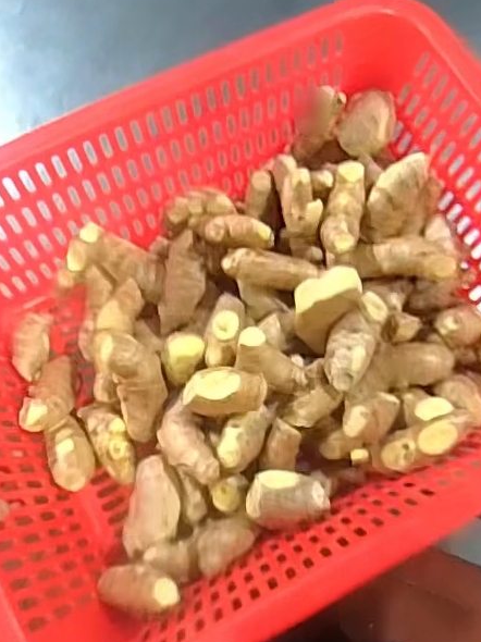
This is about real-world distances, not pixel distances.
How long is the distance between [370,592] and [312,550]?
96.4cm

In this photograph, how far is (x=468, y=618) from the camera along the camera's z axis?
3.949 feet

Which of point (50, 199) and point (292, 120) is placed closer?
point (50, 199)

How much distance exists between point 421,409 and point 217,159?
0.808ft

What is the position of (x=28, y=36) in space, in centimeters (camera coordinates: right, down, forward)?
(-20.0, -26.7, 61.2)

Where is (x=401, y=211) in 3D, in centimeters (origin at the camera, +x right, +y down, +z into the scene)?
(11.9, -8.0, 47.0)

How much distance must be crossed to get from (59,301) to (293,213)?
204 mm

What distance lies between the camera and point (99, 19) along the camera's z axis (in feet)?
2.02

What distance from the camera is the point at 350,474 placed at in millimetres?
452

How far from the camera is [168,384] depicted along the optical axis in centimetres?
46.0

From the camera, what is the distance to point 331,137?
507mm

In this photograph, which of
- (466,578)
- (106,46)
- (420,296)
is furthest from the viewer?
(466,578)

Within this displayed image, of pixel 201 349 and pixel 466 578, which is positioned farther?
pixel 466 578

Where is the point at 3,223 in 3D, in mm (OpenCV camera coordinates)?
(-166, -67, 450)

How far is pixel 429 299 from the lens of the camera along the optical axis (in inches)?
18.51

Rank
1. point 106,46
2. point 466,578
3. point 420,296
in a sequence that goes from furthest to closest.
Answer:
point 466,578
point 106,46
point 420,296

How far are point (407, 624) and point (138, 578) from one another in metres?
1.00

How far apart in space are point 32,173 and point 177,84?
114 mm

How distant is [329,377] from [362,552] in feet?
0.42

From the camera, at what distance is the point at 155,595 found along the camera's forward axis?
37.4 centimetres

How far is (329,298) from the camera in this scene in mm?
424

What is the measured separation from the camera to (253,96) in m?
0.47

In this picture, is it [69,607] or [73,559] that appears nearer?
[69,607]
